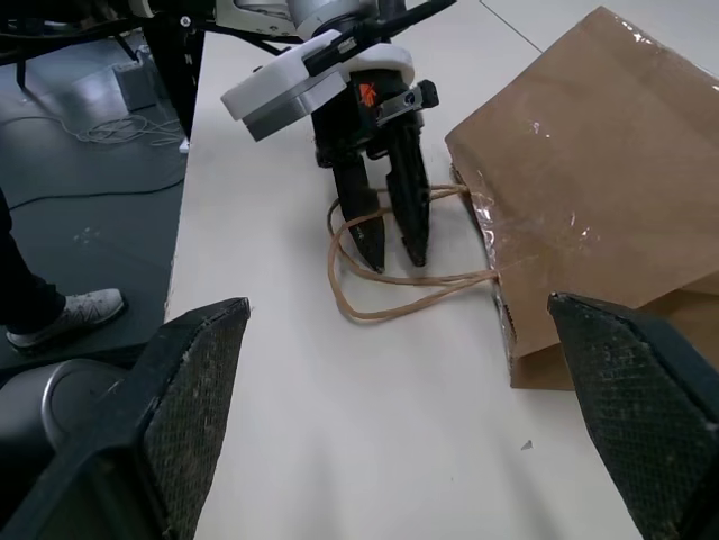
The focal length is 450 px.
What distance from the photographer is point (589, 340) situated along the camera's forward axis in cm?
8.7

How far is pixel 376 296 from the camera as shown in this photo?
24.6 cm

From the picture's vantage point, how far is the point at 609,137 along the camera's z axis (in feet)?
0.67

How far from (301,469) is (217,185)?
0.21 meters

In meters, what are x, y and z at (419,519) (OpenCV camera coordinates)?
(0.025, 0.095, 0.170)

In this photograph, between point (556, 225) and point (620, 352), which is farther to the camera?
point (556, 225)

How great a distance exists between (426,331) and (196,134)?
0.26m

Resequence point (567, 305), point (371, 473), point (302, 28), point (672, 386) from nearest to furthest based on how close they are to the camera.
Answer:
point (672, 386)
point (567, 305)
point (371, 473)
point (302, 28)

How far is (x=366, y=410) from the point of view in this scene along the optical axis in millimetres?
200

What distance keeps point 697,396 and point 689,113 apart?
17.0 cm

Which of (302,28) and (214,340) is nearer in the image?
(214,340)

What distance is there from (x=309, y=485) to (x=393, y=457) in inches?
1.43

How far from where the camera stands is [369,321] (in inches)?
9.19

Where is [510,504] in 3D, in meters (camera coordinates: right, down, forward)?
(0.062, 0.092, 0.174)

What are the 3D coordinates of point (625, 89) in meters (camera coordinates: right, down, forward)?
(0.128, -0.086, 0.208)

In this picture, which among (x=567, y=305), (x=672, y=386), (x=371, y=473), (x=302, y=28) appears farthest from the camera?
(x=302, y=28)

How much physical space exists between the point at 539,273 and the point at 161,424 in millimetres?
194

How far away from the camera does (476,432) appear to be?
0.19 meters

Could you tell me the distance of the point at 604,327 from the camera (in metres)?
0.08

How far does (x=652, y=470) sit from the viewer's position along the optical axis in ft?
0.22

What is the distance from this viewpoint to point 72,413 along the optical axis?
29.5 cm

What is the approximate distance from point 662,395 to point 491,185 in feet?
0.71

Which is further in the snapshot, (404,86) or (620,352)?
(404,86)
